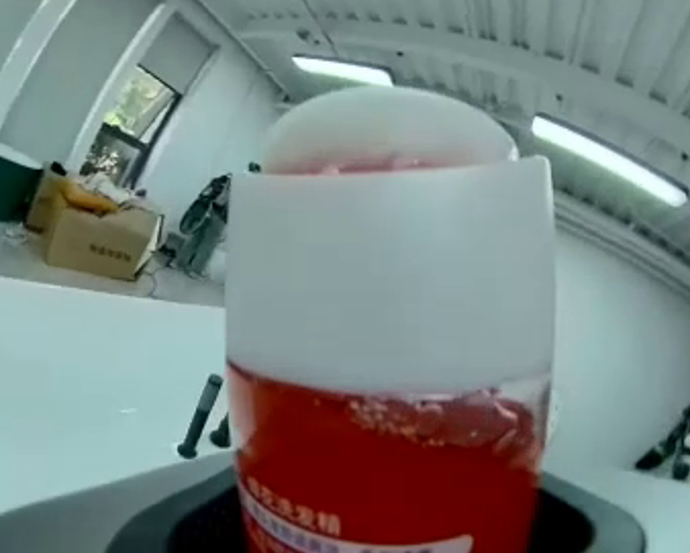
Prompt: Would you say pixel [141, 139] is behind pixel [513, 127], depth-wise, from the camera's view? (Y/N)
Response: Y.

Prompt: Looking at this photo, what's the depth of pixel [648, 170]?
Response: 4.6 ft.

Prompt: For the log: distance between pixel [513, 127] and pixel [174, 331]?
Response: 9.7 ft.

Prompt: what is distance of pixel [174, 331] to the camera
Response: 3.3 ft.

